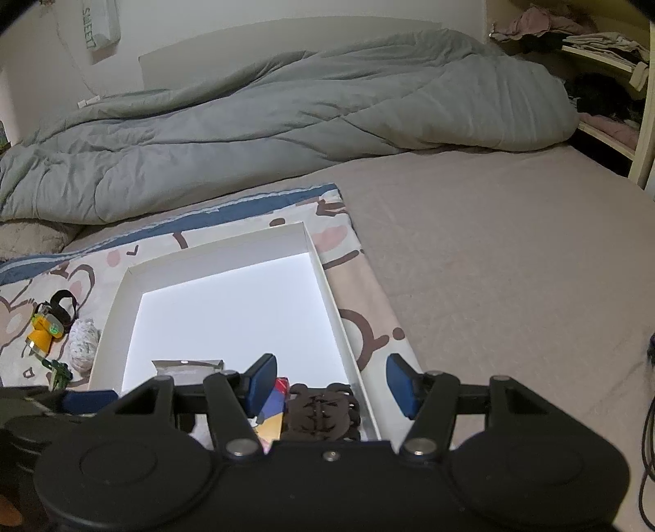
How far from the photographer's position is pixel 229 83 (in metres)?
0.761

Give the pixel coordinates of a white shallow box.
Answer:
(324,288)

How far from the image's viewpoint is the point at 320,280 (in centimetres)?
35.4

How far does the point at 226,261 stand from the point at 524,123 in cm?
83.1

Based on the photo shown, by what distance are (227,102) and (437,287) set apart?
2.194 ft

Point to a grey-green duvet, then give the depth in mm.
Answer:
(287, 115), 600 mm

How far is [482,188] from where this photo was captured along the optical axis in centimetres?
54.8

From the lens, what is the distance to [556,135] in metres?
0.666

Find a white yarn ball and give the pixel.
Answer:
(84, 340)

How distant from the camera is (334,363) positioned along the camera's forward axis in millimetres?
303

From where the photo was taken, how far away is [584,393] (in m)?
0.236

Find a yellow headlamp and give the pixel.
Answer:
[43, 327]

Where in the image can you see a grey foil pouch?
(184, 366)

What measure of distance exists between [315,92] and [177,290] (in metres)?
0.540

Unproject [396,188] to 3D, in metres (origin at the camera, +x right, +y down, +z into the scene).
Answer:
(0.120, -0.187, 0.566)

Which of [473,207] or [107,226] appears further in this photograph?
[107,226]

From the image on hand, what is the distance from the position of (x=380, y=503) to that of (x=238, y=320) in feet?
1.101

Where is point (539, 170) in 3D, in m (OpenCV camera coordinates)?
(0.521, -0.291, 0.608)

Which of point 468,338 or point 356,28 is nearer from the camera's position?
point 468,338

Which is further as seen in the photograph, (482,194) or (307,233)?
(482,194)

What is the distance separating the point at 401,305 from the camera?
0.362 m

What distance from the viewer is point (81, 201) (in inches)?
20.80
